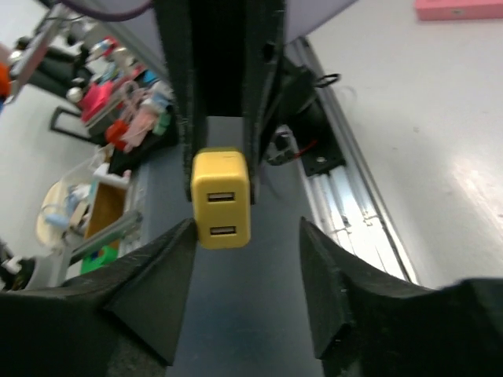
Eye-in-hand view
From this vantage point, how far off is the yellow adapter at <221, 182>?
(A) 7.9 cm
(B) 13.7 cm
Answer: B
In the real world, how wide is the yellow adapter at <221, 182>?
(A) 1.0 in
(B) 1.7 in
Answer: A
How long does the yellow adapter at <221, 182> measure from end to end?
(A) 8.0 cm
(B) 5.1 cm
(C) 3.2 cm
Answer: B
